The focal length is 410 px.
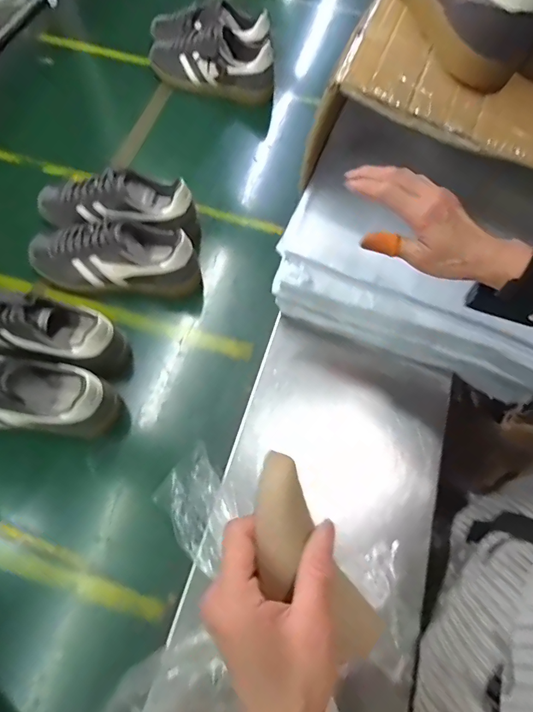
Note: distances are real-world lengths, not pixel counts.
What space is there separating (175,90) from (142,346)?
0.58 meters

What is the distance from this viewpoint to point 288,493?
0.27 metres

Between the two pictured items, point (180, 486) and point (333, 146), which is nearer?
point (180, 486)

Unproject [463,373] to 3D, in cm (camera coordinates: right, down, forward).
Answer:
(28.2, 2.5, 58.8)

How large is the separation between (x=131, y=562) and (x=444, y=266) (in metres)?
0.48

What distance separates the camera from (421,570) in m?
0.49

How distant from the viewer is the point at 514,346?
0.53m

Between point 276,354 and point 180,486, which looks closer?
point 180,486

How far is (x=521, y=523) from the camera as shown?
0.44 m

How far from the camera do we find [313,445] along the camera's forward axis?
1.846 feet

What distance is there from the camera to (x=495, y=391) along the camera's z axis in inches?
23.73

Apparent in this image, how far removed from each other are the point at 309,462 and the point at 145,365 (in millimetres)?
281

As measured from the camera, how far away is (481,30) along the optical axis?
389 mm

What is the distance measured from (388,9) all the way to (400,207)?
0.814 feet

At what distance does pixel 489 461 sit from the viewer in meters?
0.87

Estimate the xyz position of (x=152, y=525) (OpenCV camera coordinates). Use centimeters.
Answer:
(-14.3, 21.2, 51.8)

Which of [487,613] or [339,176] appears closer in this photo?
[487,613]

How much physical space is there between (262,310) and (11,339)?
0.36m

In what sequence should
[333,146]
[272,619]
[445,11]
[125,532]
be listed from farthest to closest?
[333,146]
[125,532]
[445,11]
[272,619]

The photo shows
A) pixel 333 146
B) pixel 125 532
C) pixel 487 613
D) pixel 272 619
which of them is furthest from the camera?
pixel 333 146

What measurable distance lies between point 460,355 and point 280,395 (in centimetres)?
24.7

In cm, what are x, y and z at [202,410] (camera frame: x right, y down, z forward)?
(-9.0, 7.7, 58.0)

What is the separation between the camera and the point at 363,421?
1.881 ft
